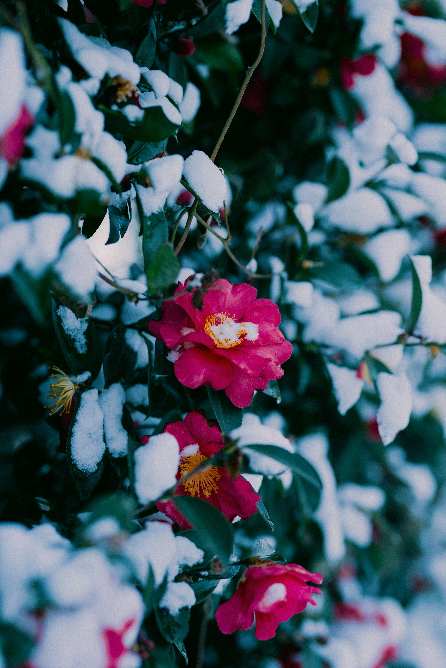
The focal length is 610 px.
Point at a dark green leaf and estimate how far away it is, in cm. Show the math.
Position in the image: (290, 462)
Edges: (244, 445), (322, 483)
Size in pixels = sqrt((322 - 244)^2 + (483 - 445)^2) = 87 px
True size ≈ 4.1 cm
Distance from the camera = focal length * true size / size in pixels = 610 * 4.1 / 87 = 28.7 cm
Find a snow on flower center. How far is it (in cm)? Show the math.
Position in the image: (229, 330)
Edges: (204, 326), (258, 334)
Size in pixels = sqrt((258 - 204)^2 + (334 - 326)^2) = 55 px
True size ≈ 2.9 cm
Distance from the camera = focal length * true size / size in pixels = 610 * 2.9 / 55 = 32.2 cm
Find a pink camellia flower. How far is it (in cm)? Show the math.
Position in the image: (223, 340)
Edges: (162, 314), (281, 363)
Size in pixels = sqrt((281 - 162)^2 + (363 - 314)^2) = 129 px
True size ≈ 6.8 cm
Distance from the camera = focal length * true size / size in pixels = 610 * 6.8 / 129 = 32.2 cm
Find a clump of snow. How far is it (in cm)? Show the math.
Position in the image: (88, 433)
Edges: (86, 471), (90, 389)
Size in pixels = sqrt((90 - 86)^2 + (471 - 389)^2) = 82 px
True size ≈ 4.4 cm
Distance from the camera = focal length * true size / size in pixels = 610 * 4.4 / 82 = 32.7 cm
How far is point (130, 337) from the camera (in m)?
0.386
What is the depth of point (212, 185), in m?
0.328
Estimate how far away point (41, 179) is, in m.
0.255
